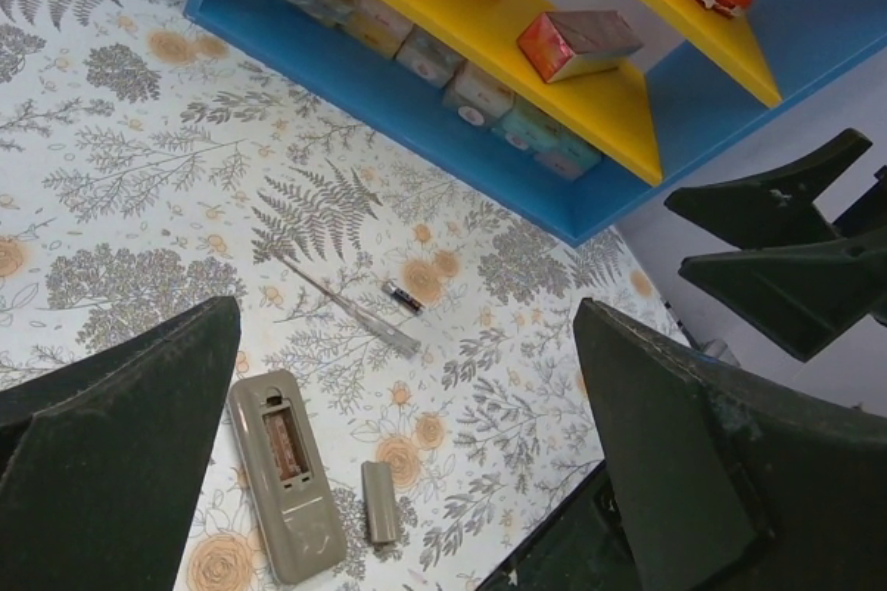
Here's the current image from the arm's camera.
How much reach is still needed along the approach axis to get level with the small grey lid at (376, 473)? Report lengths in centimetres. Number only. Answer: 5.9
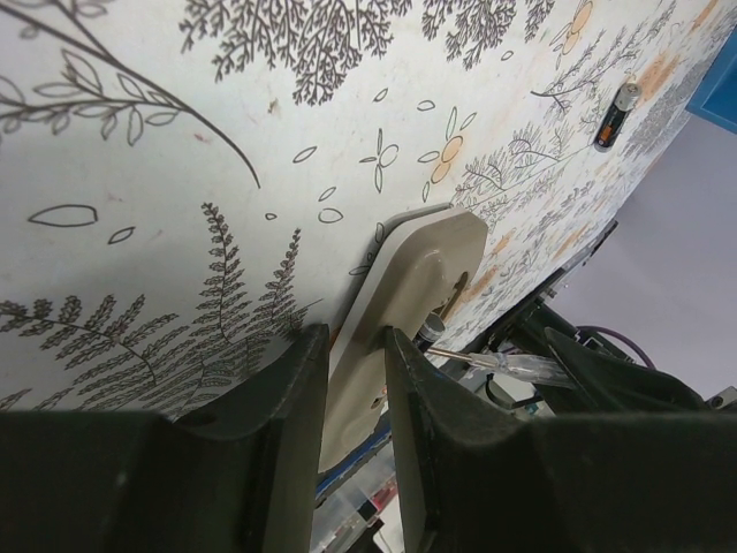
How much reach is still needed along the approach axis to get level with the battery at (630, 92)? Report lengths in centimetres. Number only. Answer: 13.3
